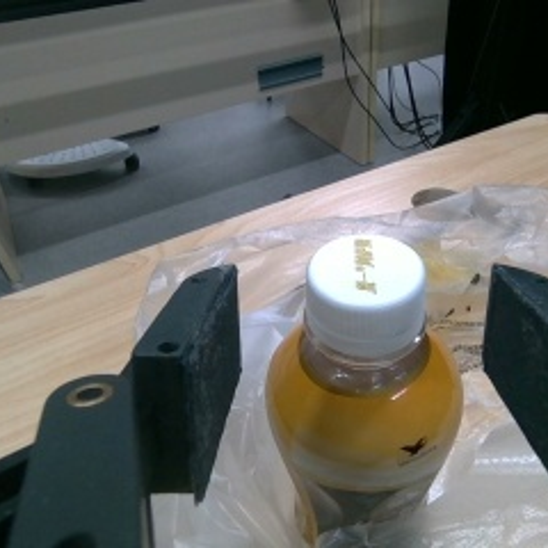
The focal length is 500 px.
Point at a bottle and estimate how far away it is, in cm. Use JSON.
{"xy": [361, 393], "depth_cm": 12.7}
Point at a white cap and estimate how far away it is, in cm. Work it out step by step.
Location: (366, 268)
Endpoints: (365, 236), (365, 357)
Size in pixels = 357 - 236 = 121 px
Real size ≈ 3.2 cm
Distance from the camera = focal length * real size / size in pixels = 500 * 3.2 / 121 = 13.2 cm
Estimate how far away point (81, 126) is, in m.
1.239
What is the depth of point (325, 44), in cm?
145.1
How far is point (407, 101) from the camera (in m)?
1.814
